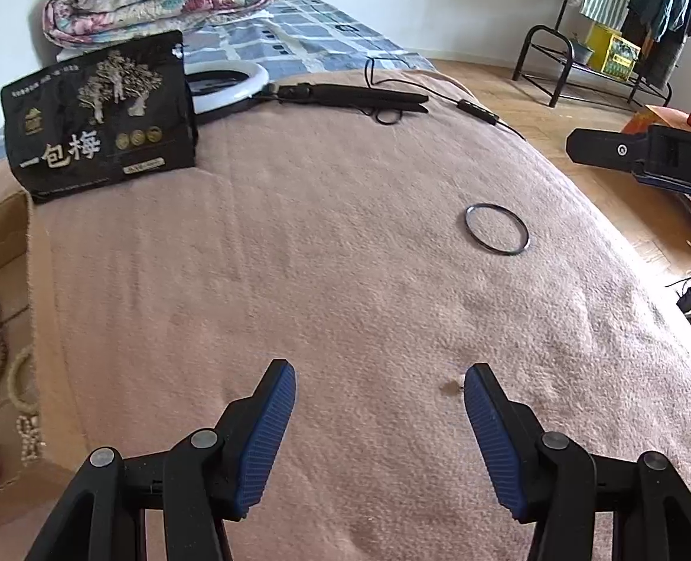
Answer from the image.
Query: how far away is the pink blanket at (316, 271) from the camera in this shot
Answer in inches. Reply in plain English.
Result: Roughly 11.1 inches from the viewpoint.
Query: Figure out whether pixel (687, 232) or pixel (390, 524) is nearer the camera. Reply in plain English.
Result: Looks like pixel (390, 524).
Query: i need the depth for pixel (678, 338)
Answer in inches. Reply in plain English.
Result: Pixel (678, 338) sits about 10.4 inches away.
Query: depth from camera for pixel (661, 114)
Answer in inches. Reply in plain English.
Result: 39.5 inches or so.
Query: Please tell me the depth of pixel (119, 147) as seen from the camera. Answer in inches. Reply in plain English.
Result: Approximately 12.2 inches.
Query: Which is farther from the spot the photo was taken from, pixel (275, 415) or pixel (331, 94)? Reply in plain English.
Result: That's pixel (331, 94).
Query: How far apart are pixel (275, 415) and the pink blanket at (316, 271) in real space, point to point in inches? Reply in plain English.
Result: Looks like 7.5 inches.
